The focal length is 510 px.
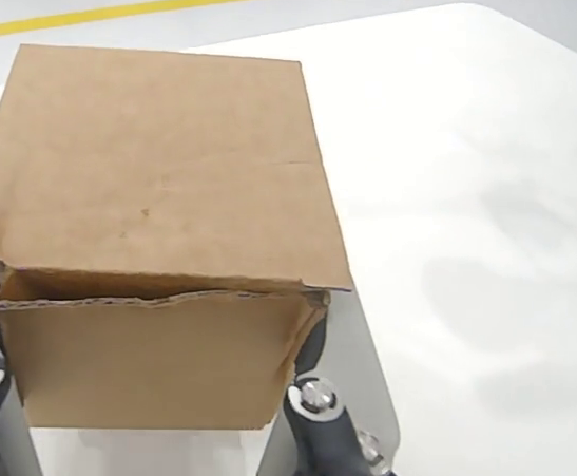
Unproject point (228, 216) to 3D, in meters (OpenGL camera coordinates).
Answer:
(-0.013, 0.005, -0.110)

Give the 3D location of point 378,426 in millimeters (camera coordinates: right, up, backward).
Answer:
(16, -34, -96)

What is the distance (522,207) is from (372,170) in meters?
0.09

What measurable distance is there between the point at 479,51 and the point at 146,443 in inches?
18.45

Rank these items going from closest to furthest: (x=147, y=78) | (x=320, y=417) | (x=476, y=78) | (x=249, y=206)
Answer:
(x=320, y=417) < (x=249, y=206) < (x=147, y=78) < (x=476, y=78)

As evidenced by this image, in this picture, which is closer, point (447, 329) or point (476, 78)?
point (447, 329)

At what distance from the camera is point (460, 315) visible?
0.28 meters

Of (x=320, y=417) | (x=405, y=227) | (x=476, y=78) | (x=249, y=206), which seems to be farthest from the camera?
(x=476, y=78)

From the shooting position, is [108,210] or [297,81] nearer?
[108,210]

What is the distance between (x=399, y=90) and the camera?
0.43 meters

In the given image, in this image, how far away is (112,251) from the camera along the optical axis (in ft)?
0.32

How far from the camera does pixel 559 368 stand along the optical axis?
0.27 metres

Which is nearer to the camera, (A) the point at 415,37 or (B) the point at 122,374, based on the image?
(B) the point at 122,374

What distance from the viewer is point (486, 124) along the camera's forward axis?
0.42 metres

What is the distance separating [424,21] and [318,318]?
498mm

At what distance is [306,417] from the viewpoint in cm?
9.0

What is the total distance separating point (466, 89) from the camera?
1.499 feet

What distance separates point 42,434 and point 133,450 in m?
0.04

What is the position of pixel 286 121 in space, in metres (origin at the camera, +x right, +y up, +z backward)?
(-0.001, 0.029, -0.134)

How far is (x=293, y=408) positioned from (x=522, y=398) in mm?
194

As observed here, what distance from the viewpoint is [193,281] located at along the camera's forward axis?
0.10 m

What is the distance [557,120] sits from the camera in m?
0.45

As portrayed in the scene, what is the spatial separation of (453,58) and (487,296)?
274 mm
